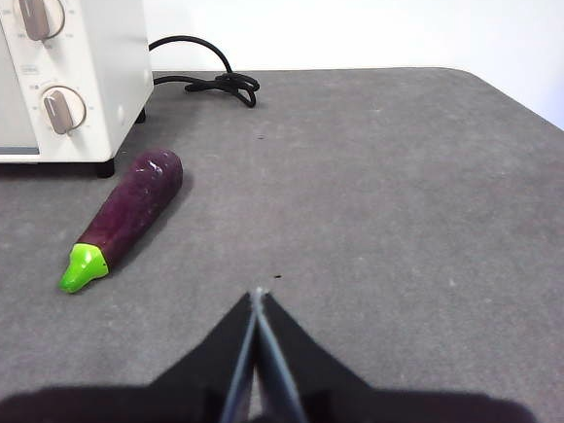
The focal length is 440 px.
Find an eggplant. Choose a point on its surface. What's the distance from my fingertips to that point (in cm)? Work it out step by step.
Where the fingertips would meet: at (260, 301), depth ≈ 13.4 cm
Eggplant: at (148, 187), depth ≈ 35.3 cm
Ahead = object depth - fingertip depth = 35.3 - 13.4 = 21.9 cm
Right of the fingertips ≈ -9.0 cm
Down from the fingertips ≈ -5.0 cm
Total distance = √(ahead² + right² + down²) = √(21.9² + (-9.0)² + (-5.0)²) = 24.2 cm
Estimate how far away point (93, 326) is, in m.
0.28
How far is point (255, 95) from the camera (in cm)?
64.8
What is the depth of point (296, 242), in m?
0.35
